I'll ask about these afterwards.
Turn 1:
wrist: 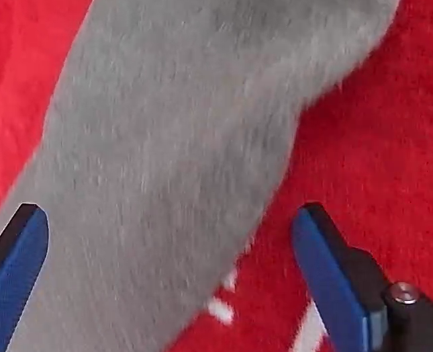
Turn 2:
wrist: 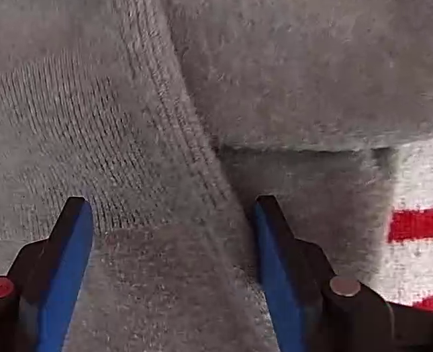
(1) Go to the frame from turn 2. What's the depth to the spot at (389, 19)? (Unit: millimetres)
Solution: 113
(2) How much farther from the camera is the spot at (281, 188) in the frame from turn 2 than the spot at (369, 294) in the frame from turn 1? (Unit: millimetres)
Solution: 52
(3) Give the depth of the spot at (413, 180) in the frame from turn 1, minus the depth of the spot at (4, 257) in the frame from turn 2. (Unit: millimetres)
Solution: -74
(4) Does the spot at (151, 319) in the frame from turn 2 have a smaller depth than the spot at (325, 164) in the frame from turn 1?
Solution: no
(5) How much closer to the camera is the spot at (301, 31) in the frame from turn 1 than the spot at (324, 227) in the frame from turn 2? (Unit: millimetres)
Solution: 23
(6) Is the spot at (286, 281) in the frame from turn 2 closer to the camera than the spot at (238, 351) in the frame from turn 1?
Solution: yes
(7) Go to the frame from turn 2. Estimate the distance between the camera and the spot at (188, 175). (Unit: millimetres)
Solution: 133
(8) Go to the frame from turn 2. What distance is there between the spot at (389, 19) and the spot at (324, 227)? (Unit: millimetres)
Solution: 67
